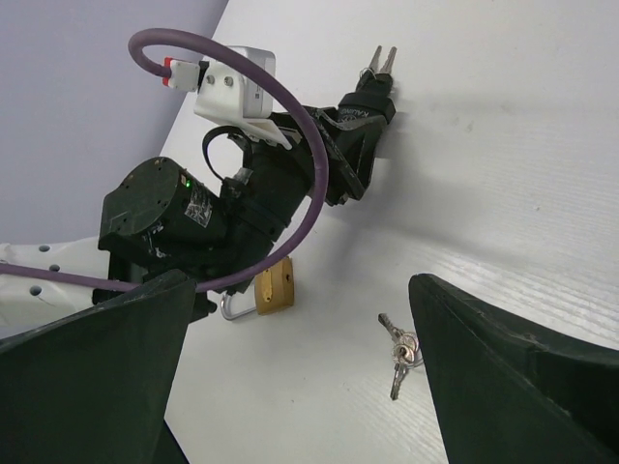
distance from camera to the surface at (176, 374): 20 inches
more distant: the surface at (604, 147) or the surface at (320, 356): the surface at (320, 356)
sensor-to-surface at (614, 113) distance: 10 inches
